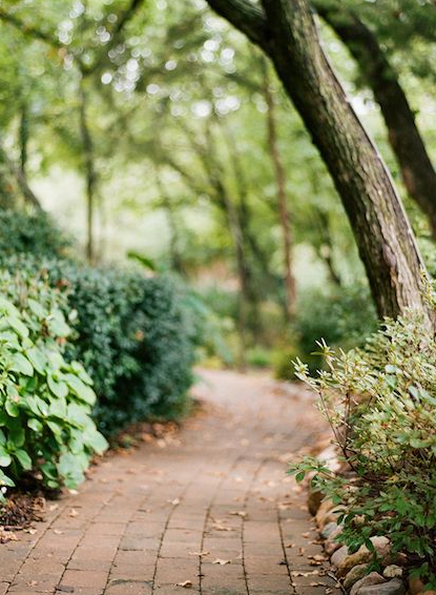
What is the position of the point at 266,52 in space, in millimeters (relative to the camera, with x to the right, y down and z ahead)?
(379, -1924, 5641)

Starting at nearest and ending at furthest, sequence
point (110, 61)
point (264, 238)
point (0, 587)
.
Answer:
point (0, 587)
point (110, 61)
point (264, 238)

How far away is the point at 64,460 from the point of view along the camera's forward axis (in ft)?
15.9

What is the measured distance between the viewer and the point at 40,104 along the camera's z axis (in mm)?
11833

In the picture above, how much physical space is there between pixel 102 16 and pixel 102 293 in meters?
7.07

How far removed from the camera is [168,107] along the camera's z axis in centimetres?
1566

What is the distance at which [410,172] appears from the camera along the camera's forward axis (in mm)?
8006

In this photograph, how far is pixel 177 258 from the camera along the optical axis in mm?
19751

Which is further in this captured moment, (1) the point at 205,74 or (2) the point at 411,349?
(1) the point at 205,74

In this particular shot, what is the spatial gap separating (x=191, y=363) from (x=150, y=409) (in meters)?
1.12

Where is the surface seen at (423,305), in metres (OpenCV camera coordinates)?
(1.37, 0.05, 4.83)

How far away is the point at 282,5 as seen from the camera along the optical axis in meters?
5.28

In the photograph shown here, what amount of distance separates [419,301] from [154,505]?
2255 millimetres

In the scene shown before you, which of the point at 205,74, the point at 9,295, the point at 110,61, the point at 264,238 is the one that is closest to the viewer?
the point at 9,295

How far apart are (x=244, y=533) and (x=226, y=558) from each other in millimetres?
469

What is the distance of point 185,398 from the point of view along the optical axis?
8995mm

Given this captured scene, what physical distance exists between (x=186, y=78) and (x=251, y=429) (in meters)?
8.14

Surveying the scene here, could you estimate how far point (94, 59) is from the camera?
36.0ft

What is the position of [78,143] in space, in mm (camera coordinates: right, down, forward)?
(-2790, -3074, 14385)

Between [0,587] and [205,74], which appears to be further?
[205,74]

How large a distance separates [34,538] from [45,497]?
2.64 feet

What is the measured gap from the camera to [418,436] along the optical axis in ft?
9.74

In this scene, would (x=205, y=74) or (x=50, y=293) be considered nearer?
(x=50, y=293)
